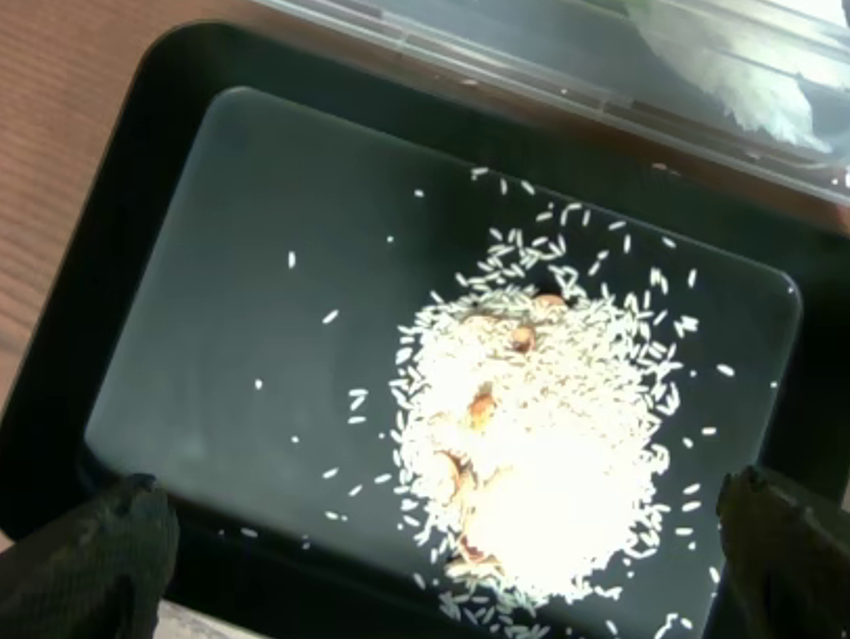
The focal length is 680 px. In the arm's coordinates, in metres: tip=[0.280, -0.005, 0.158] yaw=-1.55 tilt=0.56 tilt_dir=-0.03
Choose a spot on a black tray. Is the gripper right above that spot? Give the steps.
Black tray: at (317, 593)
Where the gripper would land: (424, 401)
Gap right in the picture ≈ -0.039 m
Gap up in the picture ≈ -0.070 m
Picture right, in the arm's axes = (cos(yaw), sin(yaw)) = (cos(-1.55), sin(-1.55)) = (0.021, -1.000)
Picture up, in the arm's axes = (-sin(yaw), cos(yaw)) = (1.000, 0.021)
Move = gap right × picture right + gap up × picture up = -0.039 × (0.021, -1.000) + (-0.070) × (1.000, 0.021) = (-0.071, 0.038) m
Target = tip + move = (0.280, -0.005) + (-0.071, 0.038) = (0.209, 0.033) m
Distance to move = √((-0.071)² + 0.038²) = 0.081 m
Lined up (within 0.02 m)? 0.081 ≥ 0.02, so no
